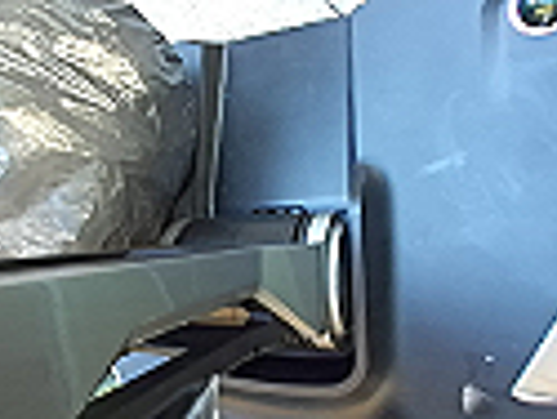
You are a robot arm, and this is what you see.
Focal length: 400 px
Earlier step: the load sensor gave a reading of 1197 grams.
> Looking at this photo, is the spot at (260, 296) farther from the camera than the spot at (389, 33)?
No.
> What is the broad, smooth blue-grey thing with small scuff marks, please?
A flat panel or surface
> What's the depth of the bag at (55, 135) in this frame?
I'd say 29.0 centimeters.
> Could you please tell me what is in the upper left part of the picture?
It is a shiny, crinkled plastic bag.
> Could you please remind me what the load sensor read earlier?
1197 grams
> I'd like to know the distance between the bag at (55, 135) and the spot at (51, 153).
Roughly 1.3 centimeters in a straight line.
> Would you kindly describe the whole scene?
This is a blurry close-up with a crinkled, shiny plastic bag beside smooth blue-grey panels. A dark greenish-grey arm-like part reaches in from the left, ending near a recess with a rounded edge. Small parts of other things show at the edges on the right.
